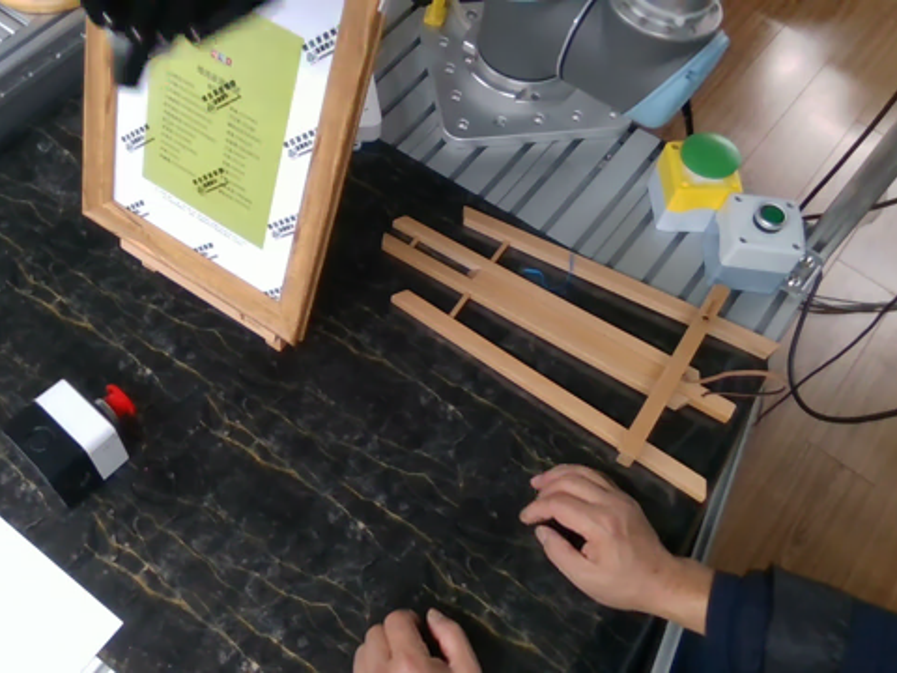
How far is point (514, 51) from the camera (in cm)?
96.0
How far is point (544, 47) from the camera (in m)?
0.928
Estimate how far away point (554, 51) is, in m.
0.923
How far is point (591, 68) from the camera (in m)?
0.906
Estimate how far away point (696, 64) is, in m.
0.853
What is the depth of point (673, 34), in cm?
83.2
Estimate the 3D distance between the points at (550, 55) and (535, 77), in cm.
5.6
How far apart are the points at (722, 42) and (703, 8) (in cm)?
5.8
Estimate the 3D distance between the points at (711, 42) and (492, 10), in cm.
23.2
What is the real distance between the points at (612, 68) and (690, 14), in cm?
9.3
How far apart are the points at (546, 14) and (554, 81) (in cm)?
10.4
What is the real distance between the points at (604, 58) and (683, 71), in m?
0.080
